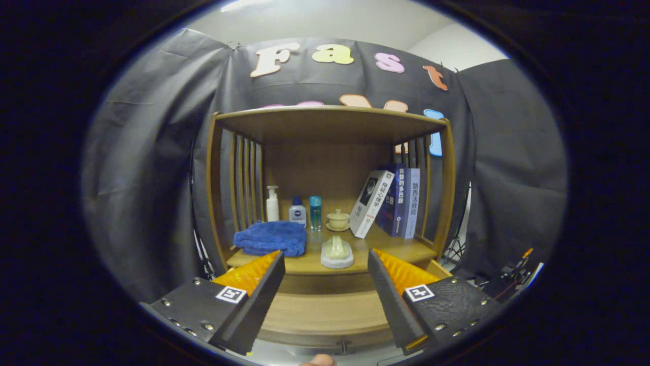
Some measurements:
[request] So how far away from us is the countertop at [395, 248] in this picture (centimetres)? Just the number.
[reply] 41.0
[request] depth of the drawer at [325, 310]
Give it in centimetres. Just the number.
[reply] 29.3
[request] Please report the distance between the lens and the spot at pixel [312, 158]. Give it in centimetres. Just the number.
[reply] 64.3
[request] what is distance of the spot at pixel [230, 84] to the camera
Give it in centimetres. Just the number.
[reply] 58.4
